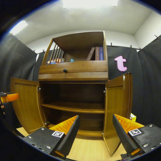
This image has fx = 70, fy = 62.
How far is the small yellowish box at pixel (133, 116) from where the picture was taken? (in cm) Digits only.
40.4
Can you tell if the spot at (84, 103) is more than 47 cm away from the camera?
Yep
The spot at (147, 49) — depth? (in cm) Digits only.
66.5
